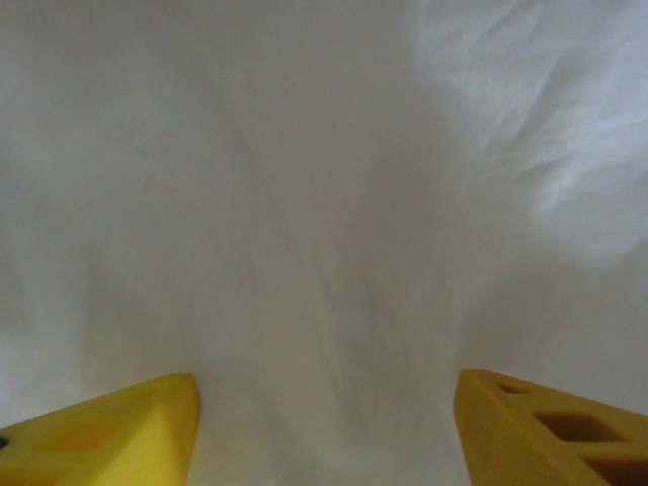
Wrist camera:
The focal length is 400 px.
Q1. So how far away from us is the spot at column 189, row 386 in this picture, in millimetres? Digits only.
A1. 91

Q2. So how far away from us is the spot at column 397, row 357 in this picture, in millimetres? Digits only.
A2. 94

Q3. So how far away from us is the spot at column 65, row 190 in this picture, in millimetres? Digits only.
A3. 84

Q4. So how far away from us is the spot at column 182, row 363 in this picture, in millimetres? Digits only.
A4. 92

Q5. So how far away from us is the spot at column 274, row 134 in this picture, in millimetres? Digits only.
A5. 82

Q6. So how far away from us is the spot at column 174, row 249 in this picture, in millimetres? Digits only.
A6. 88

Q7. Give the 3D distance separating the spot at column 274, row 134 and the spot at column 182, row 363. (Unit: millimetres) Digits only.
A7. 56

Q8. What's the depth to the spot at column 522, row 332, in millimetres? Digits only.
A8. 93

